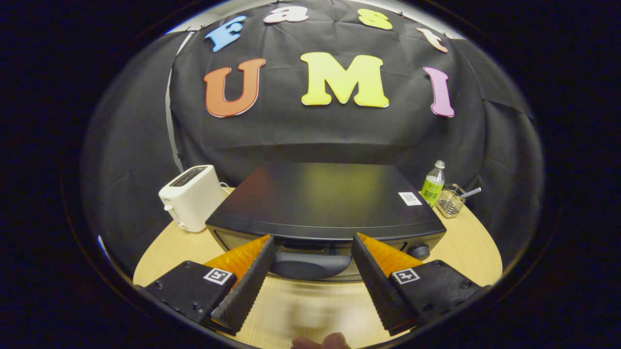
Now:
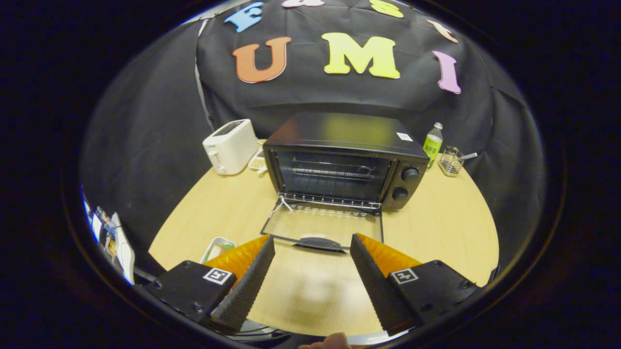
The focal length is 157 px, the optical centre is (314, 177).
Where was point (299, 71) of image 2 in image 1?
[272, 102]
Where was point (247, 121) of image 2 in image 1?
[210, 168]
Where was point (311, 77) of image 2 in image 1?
[287, 110]
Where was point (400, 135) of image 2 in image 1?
[403, 197]
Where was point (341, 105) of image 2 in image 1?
[320, 145]
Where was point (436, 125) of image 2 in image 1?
[438, 164]
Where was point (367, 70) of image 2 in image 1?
[352, 98]
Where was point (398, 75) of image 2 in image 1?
[386, 103]
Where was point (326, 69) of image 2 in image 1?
[304, 99]
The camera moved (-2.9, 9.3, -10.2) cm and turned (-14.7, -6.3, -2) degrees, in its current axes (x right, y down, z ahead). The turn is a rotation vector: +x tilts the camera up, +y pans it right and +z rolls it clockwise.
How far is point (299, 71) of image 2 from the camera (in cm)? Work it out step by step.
In image 1: (272, 102)
Lens distortion: too large to triangulate
Estimated depth ≈ 54.9 cm
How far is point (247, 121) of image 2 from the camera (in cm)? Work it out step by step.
In image 1: (210, 168)
Lens distortion: too large to triangulate
Estimated depth ≈ 52.8 cm
